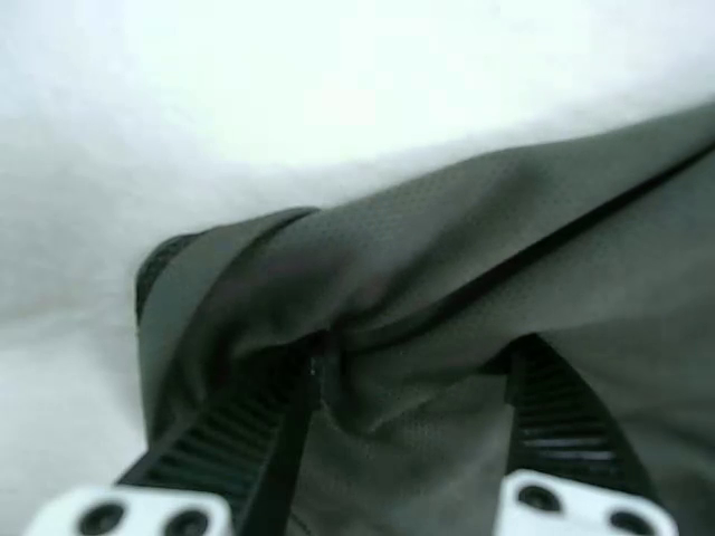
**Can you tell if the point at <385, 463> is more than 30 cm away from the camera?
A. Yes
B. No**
B. No

